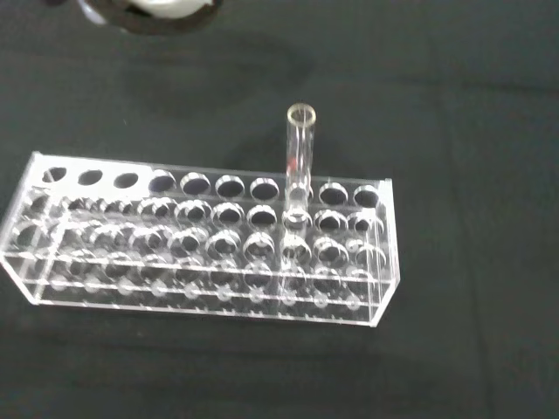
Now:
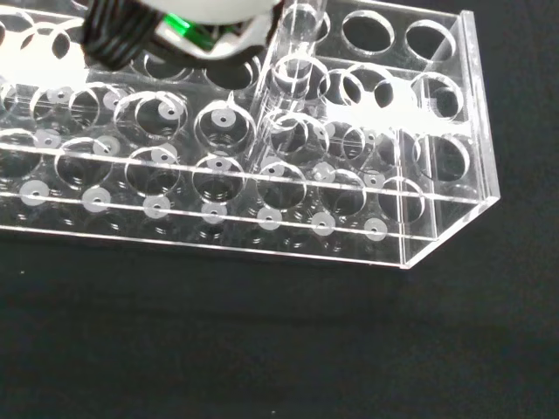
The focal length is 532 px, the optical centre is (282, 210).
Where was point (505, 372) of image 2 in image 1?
[437, 387]
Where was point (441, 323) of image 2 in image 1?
[396, 358]
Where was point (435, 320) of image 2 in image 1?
[392, 356]
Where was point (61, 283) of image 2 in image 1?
[174, 338]
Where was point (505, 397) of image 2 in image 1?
[436, 402]
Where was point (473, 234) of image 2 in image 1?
[418, 303]
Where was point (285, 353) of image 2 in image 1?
[299, 376]
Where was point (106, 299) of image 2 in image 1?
[199, 347]
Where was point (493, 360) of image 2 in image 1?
[429, 380]
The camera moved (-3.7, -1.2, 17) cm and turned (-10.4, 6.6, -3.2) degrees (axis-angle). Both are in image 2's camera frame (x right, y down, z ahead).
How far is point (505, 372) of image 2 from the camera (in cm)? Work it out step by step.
In image 1: (437, 387)
Lens distortion: small
Without the rotation = (437, 387) rotated by (10.4, -6.6, 3.2) degrees = (360, 288)
Disparity in x = 360 − 505 = -145 px
Pixels from centre = 360 − 282 = 78 px
Depth = (focal length × move right − pixels from centre × move ahead) / disparity = (532 × (-3.7) − 78 × 17) / (-145) = (-1968.4 − 1326) / (-145) = -3294.4 / (-145) = 22.7 cm
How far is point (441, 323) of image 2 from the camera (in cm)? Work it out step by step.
In image 1: (396, 358)
Lens distortion: small
Without the rotation = (396, 358) rotated by (10.4, -6.6, 3.2) degrees = (325, 260)
Disparity in x = 325 − 441 = -116 px
Pixels from centre = 325 − 282 = 43 px
Depth = (focal length × move right − pixels from centre × move ahead) / disparity = (532 × (-3.7) − 43 × 17) / (-116) = (-1968.4 − 731) / (-116) = -2699.4 / (-116) = 23.3 cm
